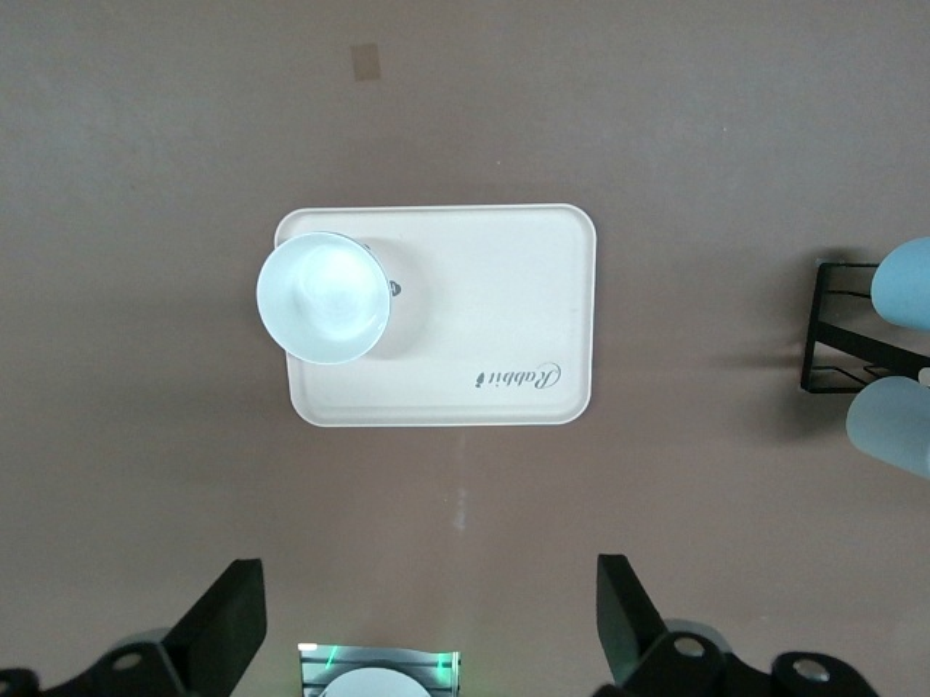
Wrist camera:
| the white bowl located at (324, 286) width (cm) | 11.6 |
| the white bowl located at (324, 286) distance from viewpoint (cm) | 53.9 |
